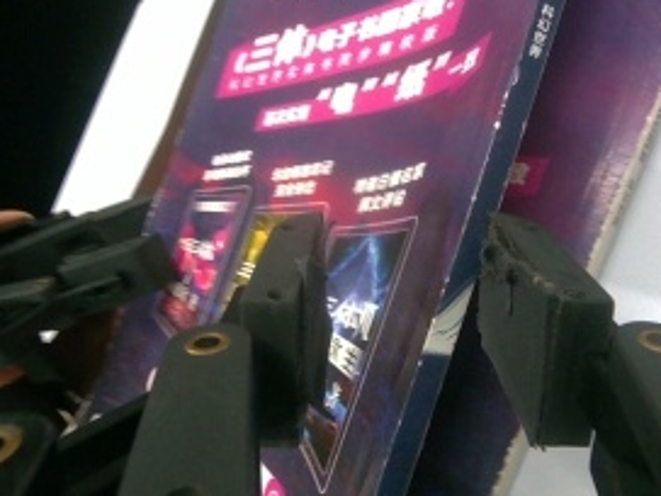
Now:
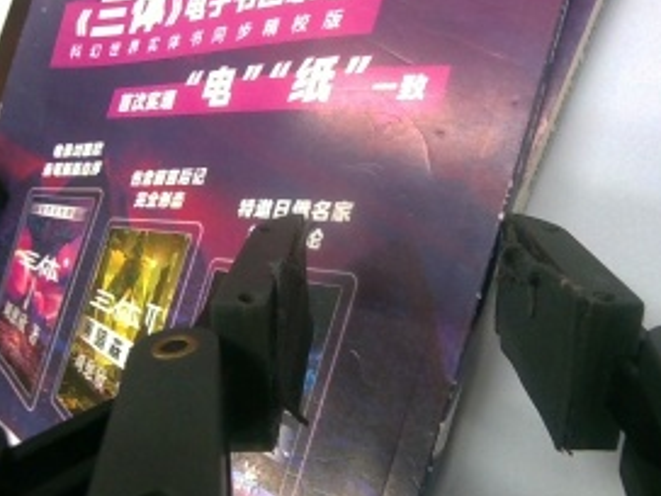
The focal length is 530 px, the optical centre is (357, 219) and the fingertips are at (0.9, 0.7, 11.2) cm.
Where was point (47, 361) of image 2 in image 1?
[202, 321]
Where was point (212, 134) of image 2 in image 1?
[337, 135]
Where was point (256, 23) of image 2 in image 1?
[373, 47]
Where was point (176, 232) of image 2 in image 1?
[307, 211]
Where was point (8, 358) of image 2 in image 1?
[172, 322]
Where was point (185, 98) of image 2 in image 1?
[317, 110]
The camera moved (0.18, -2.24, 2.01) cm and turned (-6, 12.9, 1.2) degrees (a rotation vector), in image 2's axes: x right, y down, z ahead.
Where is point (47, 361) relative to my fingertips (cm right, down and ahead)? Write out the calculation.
Match in image 1: (202, 321)
Lens distortion: small
Without the rotation = (202, 321) rotated by (6, -12.9, -1.2) degrees = (66, 276)
Disparity in y = 276 - 361 = -85 px
Pixels from centre = 276 - 219 = 57 px
Depth = (focal length * move down - pixels from centre * move ahead) / disparity = (530 * (-2.24) - 57 * 2.01) / (-85) = (-1187.2 - 114.57) / (-85) = -1301.77 / (-85) = 15.3 cm
Right of the camera = (x - centre x) * depth / focal length = (47 - 357) * 15.3 / 530 = -8.9 cm
Down from the camera = (y - centre y) * depth / focal length = (361 - 219) * 15.3 / 530 = 4.1 cm
Offset = (right, down, depth) - fingertips = (-8.9, 4.1, 15.3) - (0.9, 0.7, 11.2) = (-9.8, 3.4, 4.1) cm
Between the fingers? no
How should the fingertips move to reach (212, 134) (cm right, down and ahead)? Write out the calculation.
Match in image 1: (337, 135)
Lens distortion: small
Without the rotation = (337, 135) rotated by (6, -12.9, -1.2) degrees = (210, 74)
Disparity in y = 74 - 134 = -60 px
Pixels from centre = 74 - 219 = -145 px
Depth = (focal length * move down - pixels from centre * move ahead) / disparity = (530 * (-2.24) - (-145) * 2.01) / (-60) = (-1187.2 - (-291.45)) / (-60) = -895.75 / (-60) = 14.9 cm
Right of the camera = (x - centre x) * depth / focal length = (212 - 357) * 14.9 / 530 = -4.1 cm
Down from the camera = (y - centre y) * depth / focal length = (134 - 219) * 14.9 / 530 = -2.4 cm
Offset = (right, down, depth) - fingertips = (-4.1, -2.4, 14.9) - (0.9, 0.7, 11.2) = (-5.0, -3.1, 3.7) cm
Between the fingers? no
